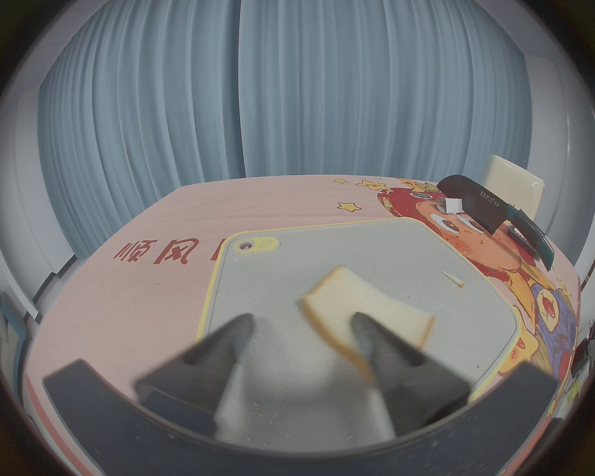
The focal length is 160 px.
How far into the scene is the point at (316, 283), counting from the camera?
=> 0.118 metres
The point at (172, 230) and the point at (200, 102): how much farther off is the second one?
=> 0.419 metres
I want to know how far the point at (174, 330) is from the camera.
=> 0.084 metres
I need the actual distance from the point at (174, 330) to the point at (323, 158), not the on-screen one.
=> 0.940 metres
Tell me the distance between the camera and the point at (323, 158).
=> 0.840 metres
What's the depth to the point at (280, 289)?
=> 0.113 metres
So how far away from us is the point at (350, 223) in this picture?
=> 0.196 metres
